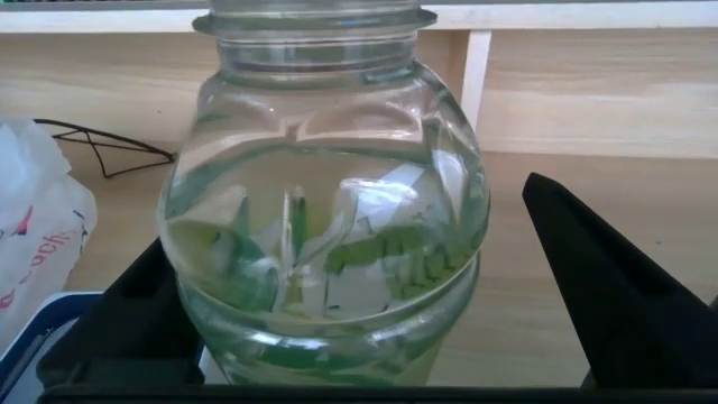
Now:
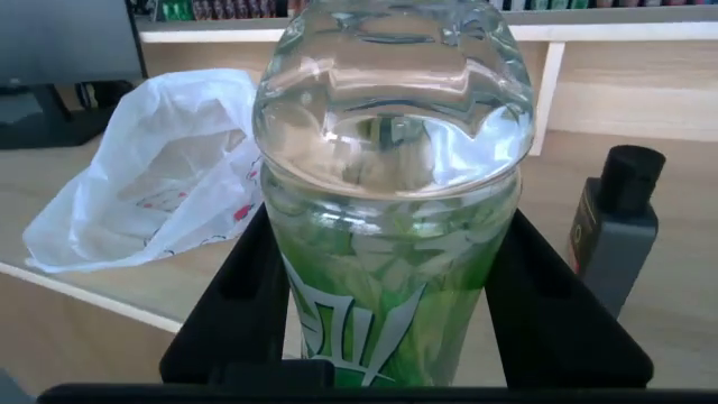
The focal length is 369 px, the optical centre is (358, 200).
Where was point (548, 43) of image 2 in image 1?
[468, 32]
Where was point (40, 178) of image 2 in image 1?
out of view
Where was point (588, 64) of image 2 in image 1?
[513, 65]
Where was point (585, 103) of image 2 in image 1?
[511, 116]
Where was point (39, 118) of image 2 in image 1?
out of view
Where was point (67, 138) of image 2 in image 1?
out of view
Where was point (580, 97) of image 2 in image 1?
[505, 108]
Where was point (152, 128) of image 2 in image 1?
out of view
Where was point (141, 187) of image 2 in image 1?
out of view
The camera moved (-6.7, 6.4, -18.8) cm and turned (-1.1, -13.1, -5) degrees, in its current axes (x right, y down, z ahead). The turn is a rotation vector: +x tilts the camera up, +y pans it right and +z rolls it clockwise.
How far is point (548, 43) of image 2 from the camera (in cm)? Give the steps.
Match in image 1: (468, 32)
Lens distortion: small
Without the rotation = (468, 32) rotated by (1.1, 13.1, 5) degrees = (587, 20)
Parallax in x = 587 − 548 = 39 px
Pixels from centre = 587 − 358 = 229 px
Depth = (focal length × move right − pixels from centre × move ahead) / parallax = (369 × (-6.7) − 229 × (-18.8)) / 39 = (-2472.3 − (-4305.2)) / 39 = 1832.9 / 39 = 47.0 cm
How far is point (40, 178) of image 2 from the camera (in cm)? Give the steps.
Match in image 1: out of view, so can't triangulate
Estimated depth ≈ 62.9 cm
